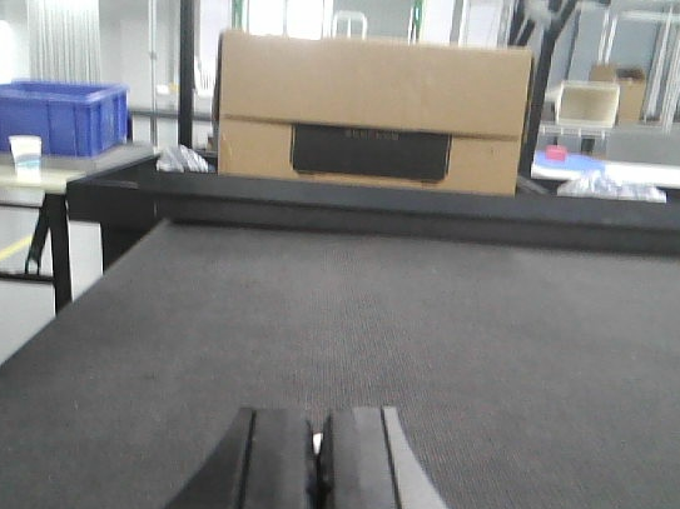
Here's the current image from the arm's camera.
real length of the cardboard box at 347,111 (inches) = 18.3
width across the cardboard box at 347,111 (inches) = 8.2
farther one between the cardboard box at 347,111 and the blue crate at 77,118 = blue crate
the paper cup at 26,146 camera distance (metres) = 1.356
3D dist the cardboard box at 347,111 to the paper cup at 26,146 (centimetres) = 80.3
